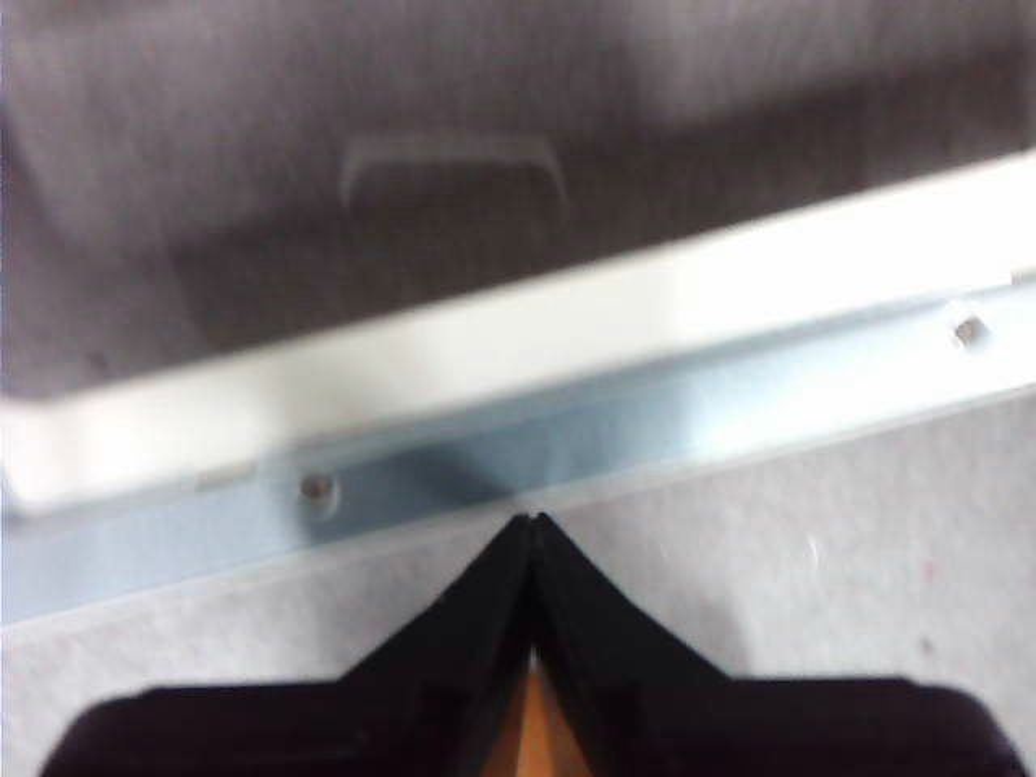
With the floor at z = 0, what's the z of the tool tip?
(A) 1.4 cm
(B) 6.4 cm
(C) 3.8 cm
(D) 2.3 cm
B
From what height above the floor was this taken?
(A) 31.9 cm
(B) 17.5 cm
B
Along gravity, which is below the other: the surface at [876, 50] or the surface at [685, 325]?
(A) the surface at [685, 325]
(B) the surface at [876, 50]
B
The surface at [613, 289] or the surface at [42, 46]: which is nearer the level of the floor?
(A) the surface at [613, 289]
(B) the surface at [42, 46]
B
